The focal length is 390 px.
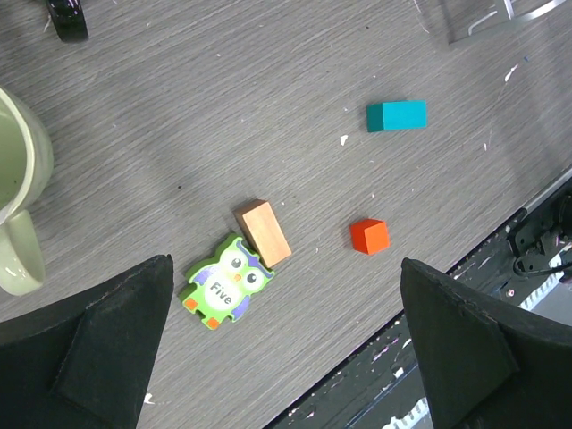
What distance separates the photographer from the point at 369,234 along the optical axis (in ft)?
1.154

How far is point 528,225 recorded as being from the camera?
45.8cm

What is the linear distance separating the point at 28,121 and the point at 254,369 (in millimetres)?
263

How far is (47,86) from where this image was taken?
0.263m

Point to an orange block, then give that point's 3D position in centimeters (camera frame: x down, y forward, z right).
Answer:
(371,236), at (2.0, 35.2, 7.8)

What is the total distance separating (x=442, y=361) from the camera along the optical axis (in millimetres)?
106

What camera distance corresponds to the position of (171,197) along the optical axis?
303 mm

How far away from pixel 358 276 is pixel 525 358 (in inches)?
12.47

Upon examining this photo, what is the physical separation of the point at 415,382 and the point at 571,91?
407 millimetres

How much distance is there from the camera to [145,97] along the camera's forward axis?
287mm

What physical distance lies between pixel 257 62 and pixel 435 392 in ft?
0.917

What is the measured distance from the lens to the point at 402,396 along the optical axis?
421mm

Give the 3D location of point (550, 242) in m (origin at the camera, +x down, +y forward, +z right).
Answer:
(0.035, 0.474, 0.331)

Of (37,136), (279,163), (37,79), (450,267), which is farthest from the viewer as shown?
(450,267)

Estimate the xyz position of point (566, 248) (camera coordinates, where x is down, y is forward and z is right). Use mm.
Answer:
(44, 490, 364)

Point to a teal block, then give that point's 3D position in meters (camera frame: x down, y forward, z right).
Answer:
(395, 115), at (-0.089, 0.347, 0.099)

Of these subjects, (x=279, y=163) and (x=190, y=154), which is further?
(x=279, y=163)

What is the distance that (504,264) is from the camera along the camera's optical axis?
1.518 ft

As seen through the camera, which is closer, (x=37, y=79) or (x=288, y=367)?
(x=37, y=79)
